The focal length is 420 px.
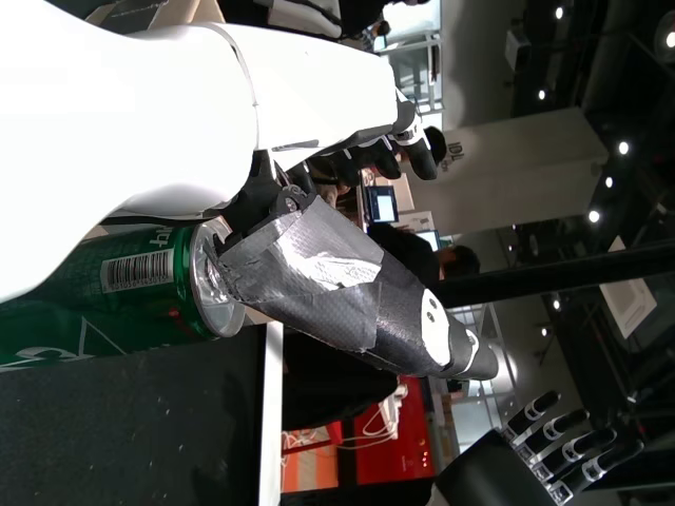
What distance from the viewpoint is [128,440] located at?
291 mm

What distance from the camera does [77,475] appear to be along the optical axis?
9.63 inches

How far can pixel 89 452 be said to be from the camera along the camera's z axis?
256mm

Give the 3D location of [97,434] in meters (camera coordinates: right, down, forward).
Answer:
(-0.160, 0.117, 0.265)

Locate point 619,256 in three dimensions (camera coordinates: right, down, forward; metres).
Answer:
(0.441, 0.006, 0.672)

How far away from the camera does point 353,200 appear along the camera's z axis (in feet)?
9.125

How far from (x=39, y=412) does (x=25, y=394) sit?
1.4 centimetres

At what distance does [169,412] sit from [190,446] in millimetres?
44

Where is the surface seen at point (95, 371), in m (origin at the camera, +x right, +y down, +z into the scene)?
(-0.167, 0.079, 0.274)

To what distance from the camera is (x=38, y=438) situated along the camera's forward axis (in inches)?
8.85

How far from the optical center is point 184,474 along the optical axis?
13.71 inches

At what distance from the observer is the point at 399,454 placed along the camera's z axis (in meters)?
3.384

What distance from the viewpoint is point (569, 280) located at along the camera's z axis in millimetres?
677

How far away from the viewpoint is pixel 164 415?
1.107 feet
